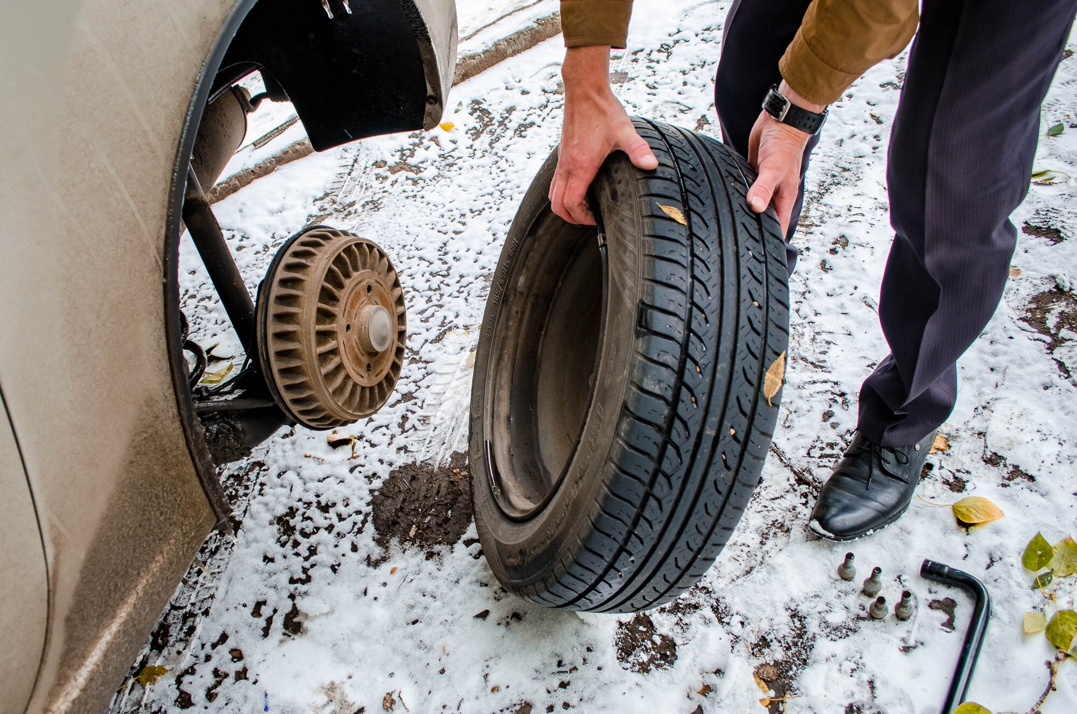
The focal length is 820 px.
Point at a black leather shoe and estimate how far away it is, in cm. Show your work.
Pixel: (868, 489)
Opposite edges: (815, 533), (934, 432)
Size in the image = sqrt((934 - 815)**2 + (533 - 432)**2) = 156 px
Physical size ~ 20.9 cm
Distance from the camera = focal length * physical size / size in the image = 820 * 20.9 / 156 = 109.9 cm
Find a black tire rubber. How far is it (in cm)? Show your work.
Pixel: (628, 378)
Opposite edges: (567, 606), (688, 132)
Size in the image = sqrt((688 - 567)**2 + (606 - 132)**2) = 489 px
Physical size ~ 51.1 cm
Distance from the camera = focal length * physical size / size in the image = 820 * 51.1 / 489 = 85.7 cm
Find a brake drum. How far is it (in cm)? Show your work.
Pixel: (330, 328)
Opposite edges: (330, 229), (330, 427)
Size in the image = 427 - 229 = 198 px
Physical size ~ 25.7 cm
Distance from the camera = focal length * physical size / size in the image = 820 * 25.7 / 198 = 106.4 cm
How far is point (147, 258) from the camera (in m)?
0.735
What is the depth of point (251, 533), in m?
1.194
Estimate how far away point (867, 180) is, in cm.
160.8
